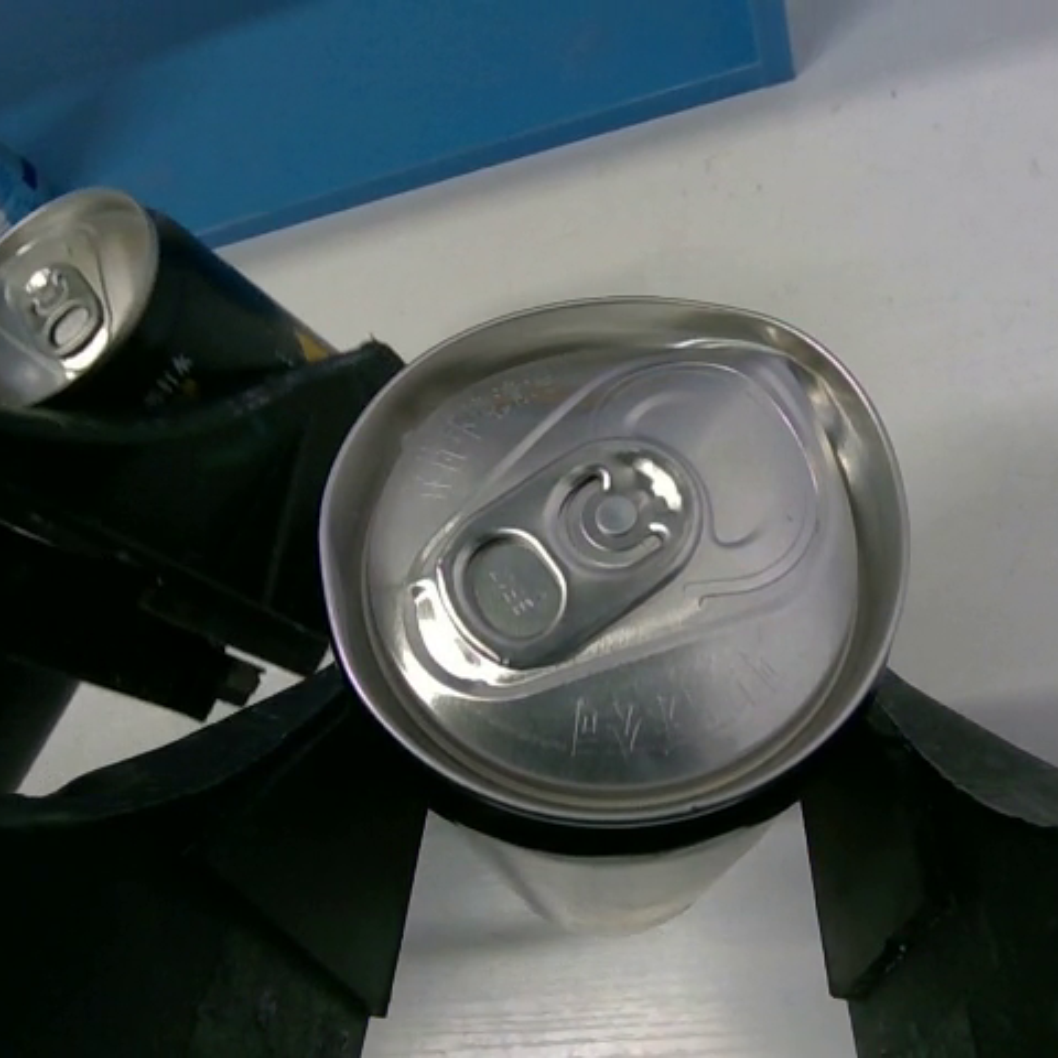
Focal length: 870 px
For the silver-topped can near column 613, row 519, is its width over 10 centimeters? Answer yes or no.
no
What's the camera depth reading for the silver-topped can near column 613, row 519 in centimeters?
8.7 centimeters from the camera.
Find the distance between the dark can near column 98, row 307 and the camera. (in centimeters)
Estimated at 17.8 centimeters.
